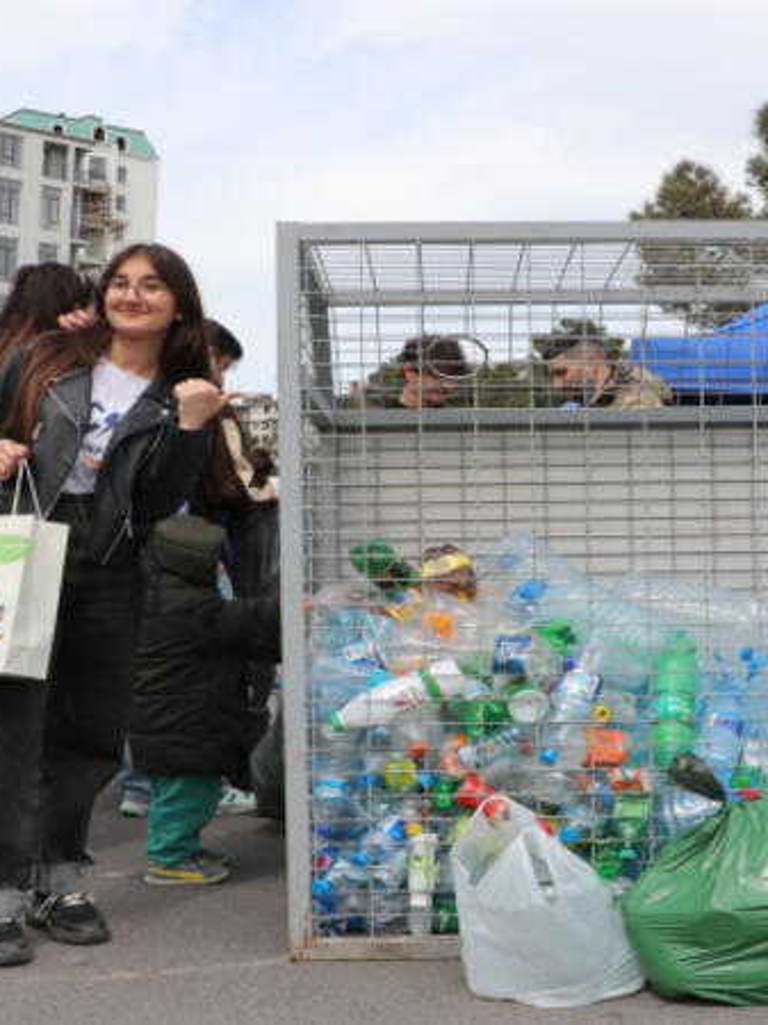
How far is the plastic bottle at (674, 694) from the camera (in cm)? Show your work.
Opposite edges: (674, 637), (674, 761)
Actual size ~ 32.7 cm
Size in the image = 761 - 637 = 124 px
Focal length ~ 1380 px
Distance = focal length * actual size / size in the image = 1380 * 32.7 / 124 = 363.9 cm
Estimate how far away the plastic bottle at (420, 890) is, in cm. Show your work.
Opposite edges: (422, 831), (422, 937)
Actual size ~ 27.4 cm
Size in the image = 937 - 831 = 106 px
Distance = focal length * actual size / size in the image = 1380 * 27.4 / 106 = 356.7 cm
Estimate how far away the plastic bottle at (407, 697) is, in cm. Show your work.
Opposite edges: (332, 724), (463, 670)
Actual size ~ 36.6 cm
Size in the image = sqrt((463 - 332)**2 + (724 - 670)**2) = 142 px
Distance = focal length * actual size / size in the image = 1380 * 36.6 / 142 = 355.7 cm
